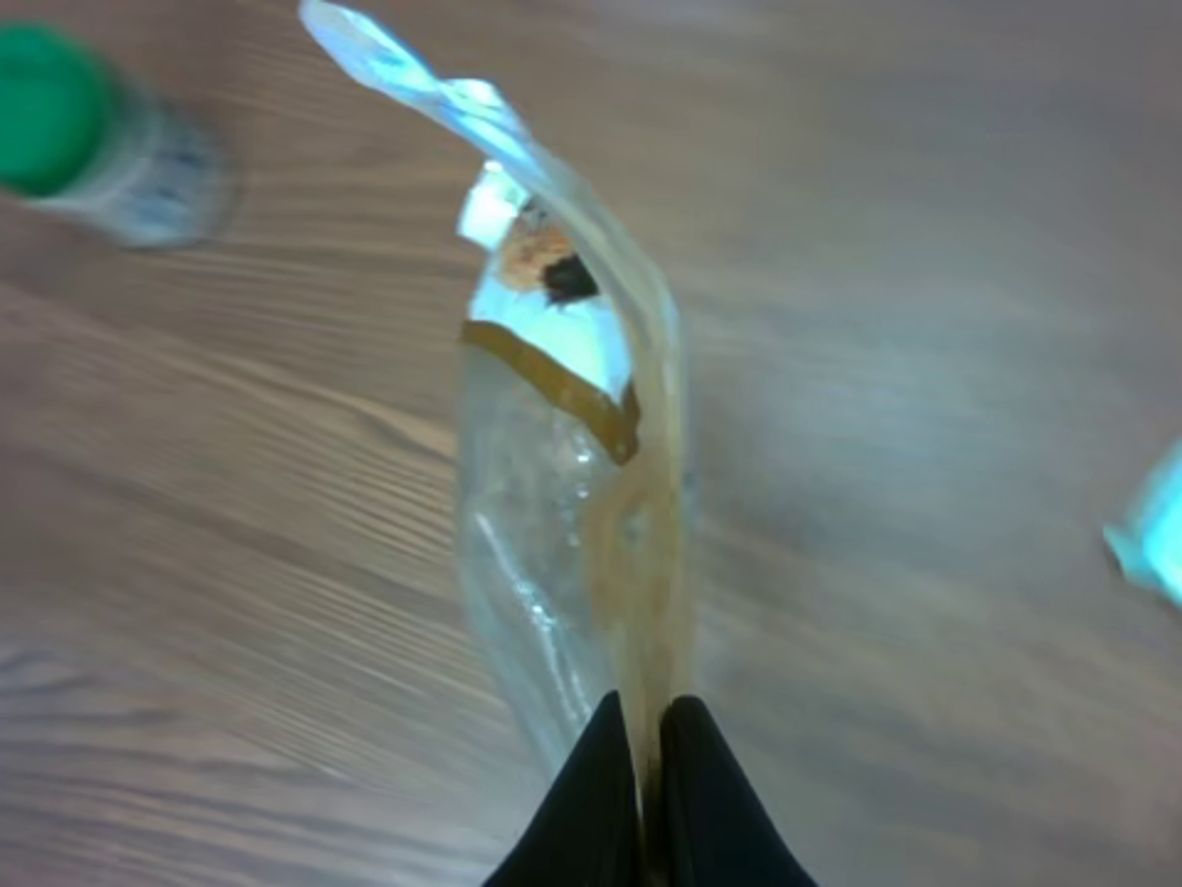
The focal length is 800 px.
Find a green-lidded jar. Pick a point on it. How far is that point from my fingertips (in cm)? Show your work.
Where the fingertips would meet: at (661, 734), depth ≈ 9.5 cm
Green-lidded jar: at (48, 126), depth ≈ 31.2 cm
Forward = object depth - fingertip depth = 31.2 - 9.5 = 21.7 cm
Right of the fingertips ≈ -24.2 cm
Down from the fingertips ≈ -15.8 cm
Total distance = √(forward² + right² + down²) = √(21.7² + (-24.2)² + (-15.8)²) = 36.1 cm
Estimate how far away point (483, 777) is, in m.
0.344
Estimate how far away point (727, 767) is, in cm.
7.2
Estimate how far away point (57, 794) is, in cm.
37.3
